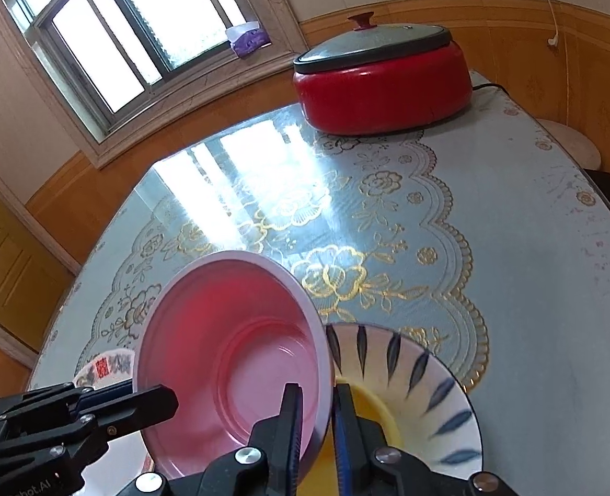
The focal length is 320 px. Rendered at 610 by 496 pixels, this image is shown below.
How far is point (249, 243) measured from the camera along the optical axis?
420mm

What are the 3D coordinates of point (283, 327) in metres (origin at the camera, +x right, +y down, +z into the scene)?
(-0.012, 0.042, 0.167)

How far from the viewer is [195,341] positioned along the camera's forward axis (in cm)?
17.0

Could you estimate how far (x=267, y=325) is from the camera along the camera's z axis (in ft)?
0.56

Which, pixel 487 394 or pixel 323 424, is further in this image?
pixel 487 394

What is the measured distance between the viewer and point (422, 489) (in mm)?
55

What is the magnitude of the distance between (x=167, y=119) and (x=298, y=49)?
727 millimetres

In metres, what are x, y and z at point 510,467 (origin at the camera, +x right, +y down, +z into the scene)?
(0.138, 0.138, 0.143)

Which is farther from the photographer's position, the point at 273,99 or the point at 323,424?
the point at 273,99

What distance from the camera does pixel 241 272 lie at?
0.16 metres

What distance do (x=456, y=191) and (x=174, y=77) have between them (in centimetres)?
158.6

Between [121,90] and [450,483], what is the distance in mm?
2068

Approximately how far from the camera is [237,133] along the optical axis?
31.04 inches

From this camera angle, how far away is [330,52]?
463 mm

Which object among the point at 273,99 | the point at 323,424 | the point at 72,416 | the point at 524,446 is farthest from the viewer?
the point at 273,99

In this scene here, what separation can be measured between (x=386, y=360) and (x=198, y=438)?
0.416 ft

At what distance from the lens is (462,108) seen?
1.622ft

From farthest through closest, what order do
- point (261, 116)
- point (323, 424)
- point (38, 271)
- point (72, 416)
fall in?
point (38, 271) > point (261, 116) > point (72, 416) > point (323, 424)

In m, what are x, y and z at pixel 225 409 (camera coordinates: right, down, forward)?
(-0.047, 0.091, 0.163)

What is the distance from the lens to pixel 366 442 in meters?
0.08

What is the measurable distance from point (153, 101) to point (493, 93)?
5.139ft

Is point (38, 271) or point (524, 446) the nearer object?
point (524, 446)

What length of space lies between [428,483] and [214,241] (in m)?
0.44
